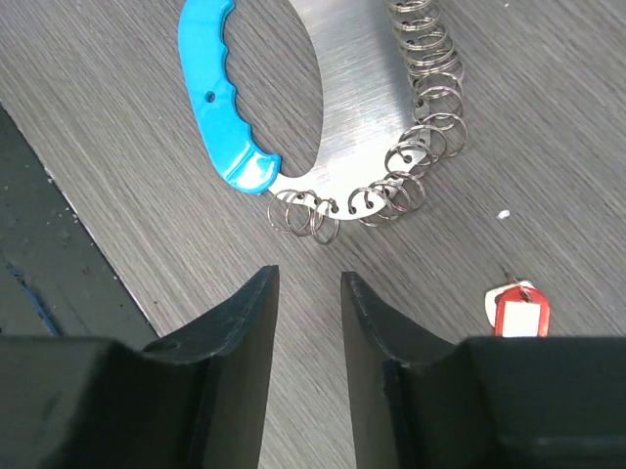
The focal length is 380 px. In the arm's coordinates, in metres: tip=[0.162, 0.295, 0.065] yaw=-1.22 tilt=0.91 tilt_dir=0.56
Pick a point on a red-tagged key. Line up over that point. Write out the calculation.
Red-tagged key: at (522, 308)
Going straight down, the gripper lands at: (333, 270)
Offset right in the picture ≈ 0.088 m
Offset up in the picture ≈ -0.014 m
Picture right, in the arm's axes = (cos(yaw), sin(yaw)) = (cos(-1.22), sin(-1.22)) = (0.344, -0.939)
Picture up, in the arm's axes = (-sin(yaw), cos(yaw)) = (0.939, 0.344)
Move = offset right · picture right + offset up · picture up = 0.088 · (0.344, -0.939) + (-0.014) · (0.939, 0.344) = (0.017, -0.087) m
New position = tip + move = (0.162, 0.295) + (0.017, -0.087) = (0.179, 0.208) m
Distance to move = √(0.017² + (-0.087)²) = 0.089 m
Already lined up (within 0.02 m)? 0.089 ≥ 0.02, so no
